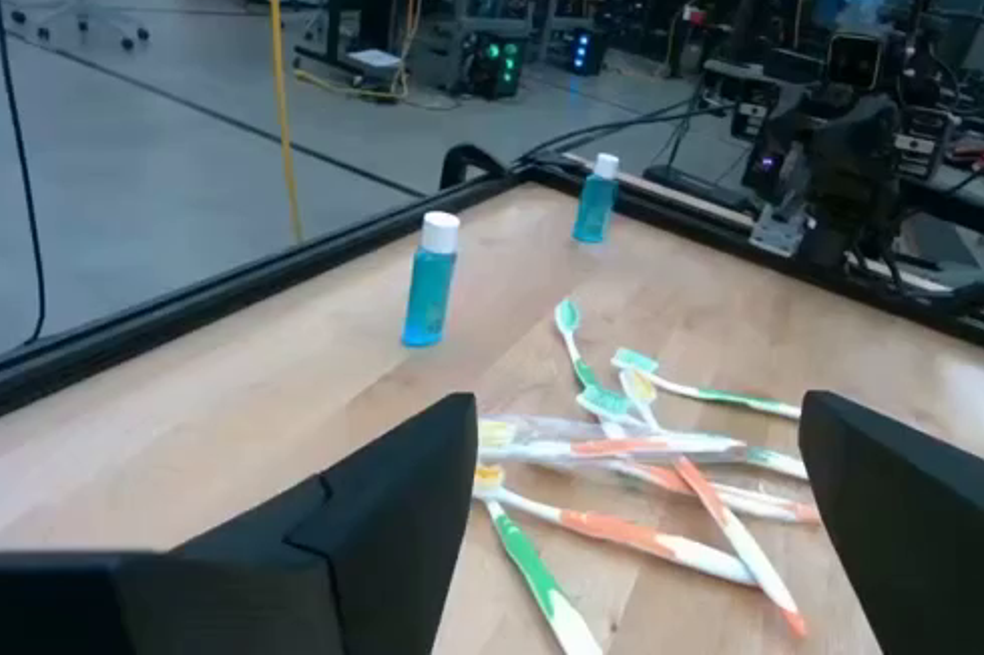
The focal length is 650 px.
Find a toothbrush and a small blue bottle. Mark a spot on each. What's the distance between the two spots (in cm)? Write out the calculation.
Toothbrush: at (595, 525), depth ≈ 33.0 cm
Small blue bottle: at (438, 244), depth ≈ 41.4 cm
Offset in the image plane ≈ 17.9 cm
Depth offset = 41.4 − 33.0 = 8.4 cm
Distance = √(offset in the image plane² + depth offset²) = √(17.9² + 8.4²) = 19.8 cm
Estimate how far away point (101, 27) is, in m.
4.133
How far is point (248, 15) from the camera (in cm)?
538.1
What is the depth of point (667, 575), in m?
0.320
